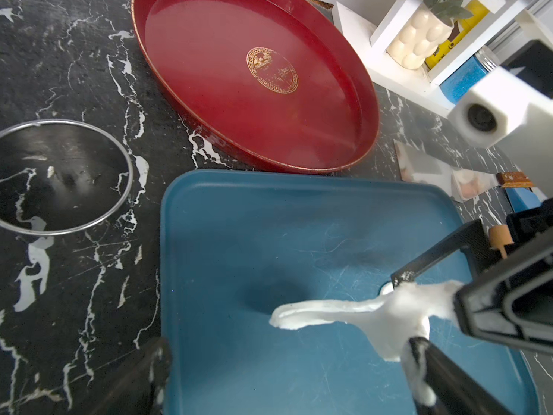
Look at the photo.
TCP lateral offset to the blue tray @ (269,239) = 1.9cm to the left
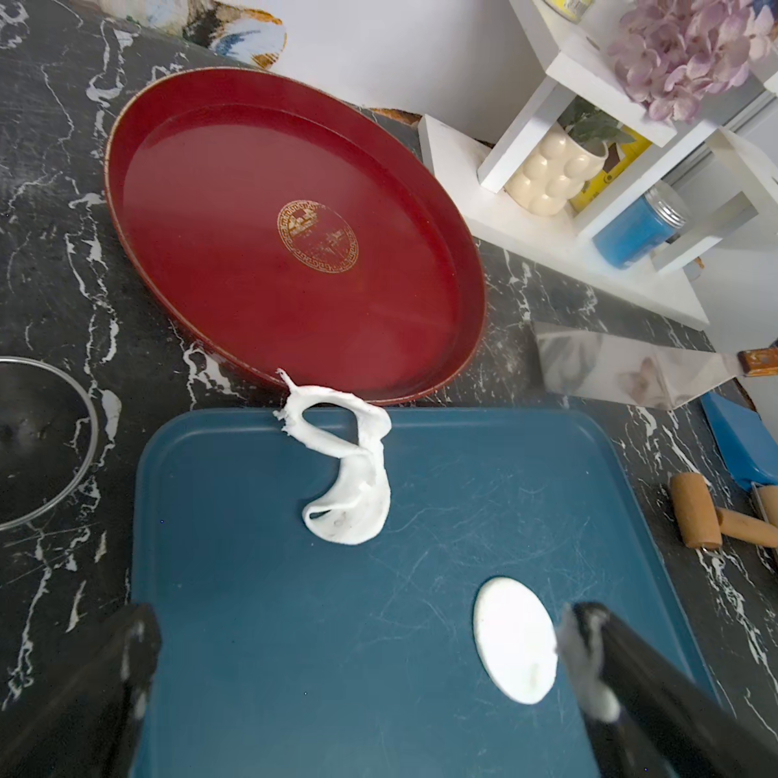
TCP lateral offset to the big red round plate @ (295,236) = 5.6cm to the left
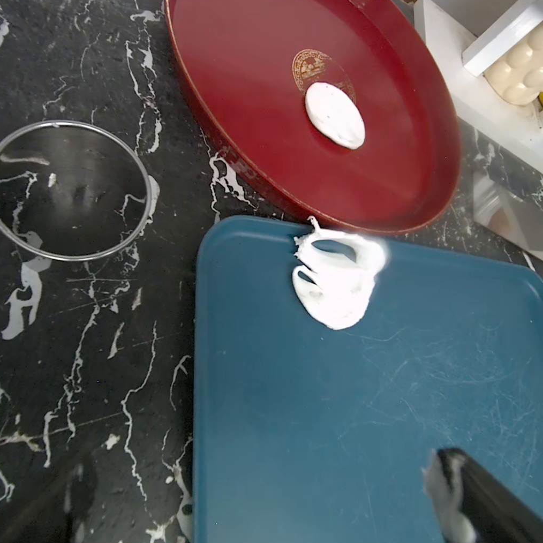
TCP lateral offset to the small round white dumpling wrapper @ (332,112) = 5.9cm to the right
